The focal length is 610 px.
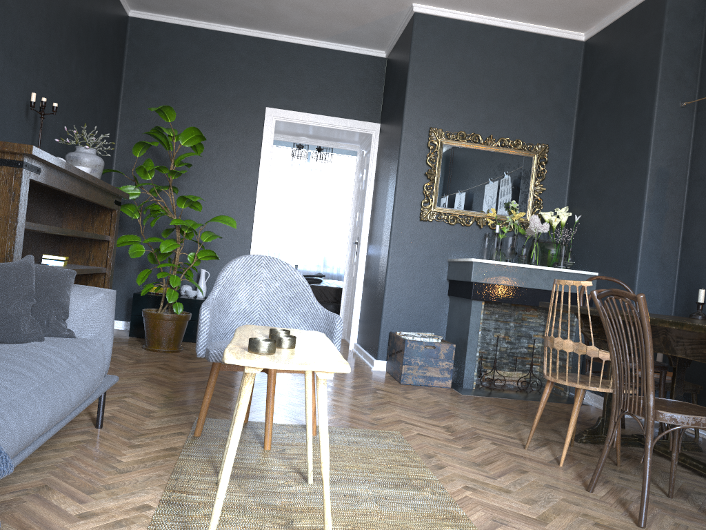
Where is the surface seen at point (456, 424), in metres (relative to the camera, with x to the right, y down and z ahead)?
(0.57, 0.83, 3.39)

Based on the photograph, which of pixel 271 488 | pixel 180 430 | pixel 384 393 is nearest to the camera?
pixel 271 488

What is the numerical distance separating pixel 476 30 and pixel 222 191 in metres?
2.73

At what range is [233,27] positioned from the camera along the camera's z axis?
589 centimetres

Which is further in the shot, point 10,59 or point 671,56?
point 671,56

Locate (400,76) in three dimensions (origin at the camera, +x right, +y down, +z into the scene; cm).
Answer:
(42, -172, 530)

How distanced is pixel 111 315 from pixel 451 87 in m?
3.55

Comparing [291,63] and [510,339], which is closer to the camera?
[510,339]

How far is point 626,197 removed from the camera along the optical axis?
437 centimetres

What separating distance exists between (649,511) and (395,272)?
297 cm

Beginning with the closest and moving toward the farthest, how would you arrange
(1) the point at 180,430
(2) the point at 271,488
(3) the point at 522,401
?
1. (2) the point at 271,488
2. (1) the point at 180,430
3. (3) the point at 522,401

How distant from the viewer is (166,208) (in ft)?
16.2

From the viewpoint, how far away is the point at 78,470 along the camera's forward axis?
209cm

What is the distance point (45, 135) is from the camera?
4018mm

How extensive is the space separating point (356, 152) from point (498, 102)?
595 cm

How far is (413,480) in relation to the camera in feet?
7.71

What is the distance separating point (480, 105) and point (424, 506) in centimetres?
382

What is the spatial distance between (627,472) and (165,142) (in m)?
3.90

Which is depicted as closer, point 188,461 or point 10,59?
point 188,461

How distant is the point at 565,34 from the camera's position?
5.18 metres

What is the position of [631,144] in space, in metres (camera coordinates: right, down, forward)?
(1.99, -0.93, 4.38)

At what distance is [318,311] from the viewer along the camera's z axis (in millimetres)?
2875

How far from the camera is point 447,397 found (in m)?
4.13
